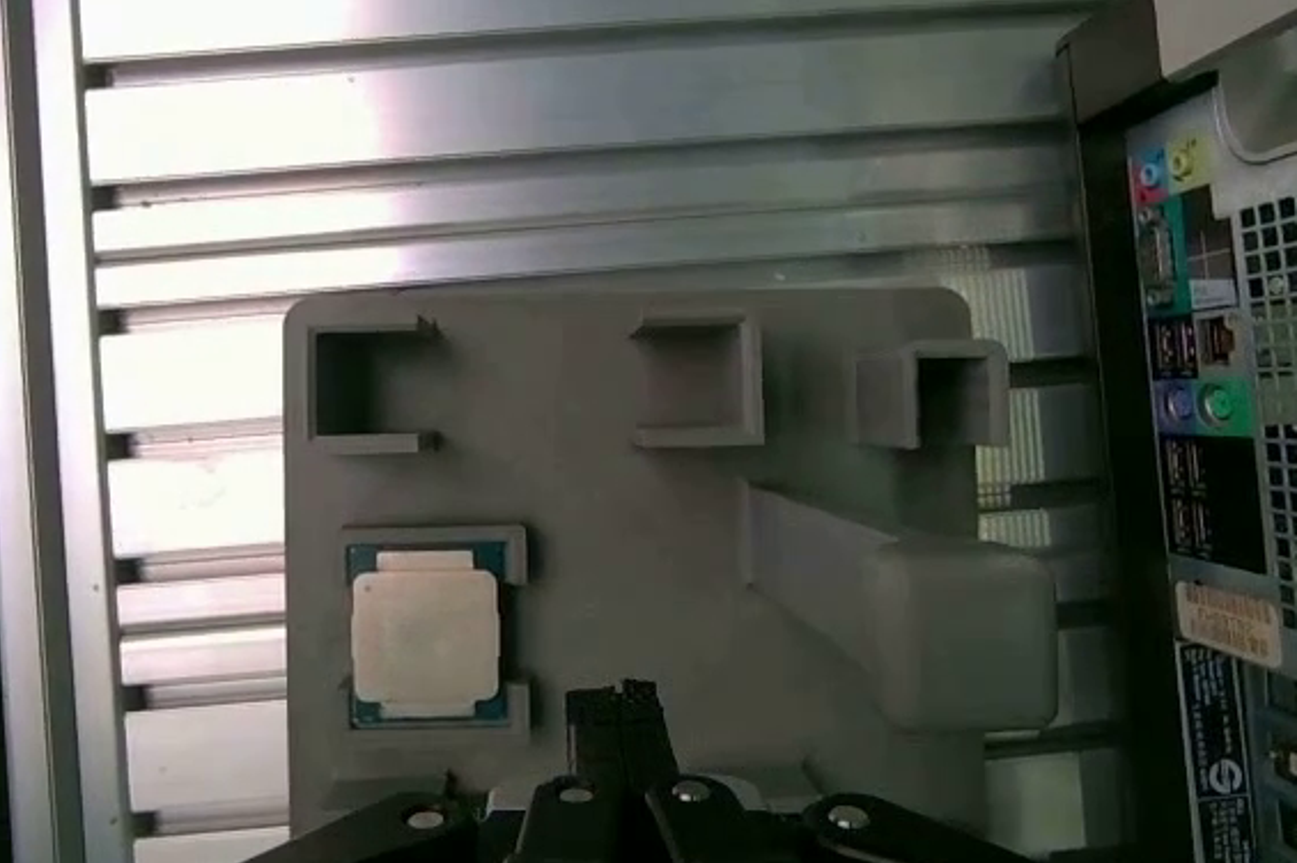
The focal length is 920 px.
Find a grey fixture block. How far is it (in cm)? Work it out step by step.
Location: (967, 375)
Edge pixels: (850, 394), (1008, 394)
Size in the image = 1008 - 850 = 158 px
Physical size ≈ 4.6 cm
Distance = focal length * physical size / size in the image = 920 * 4.6 / 158 = 26.8 cm
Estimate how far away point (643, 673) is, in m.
0.283
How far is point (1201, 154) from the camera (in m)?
0.251
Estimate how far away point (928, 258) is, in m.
0.297
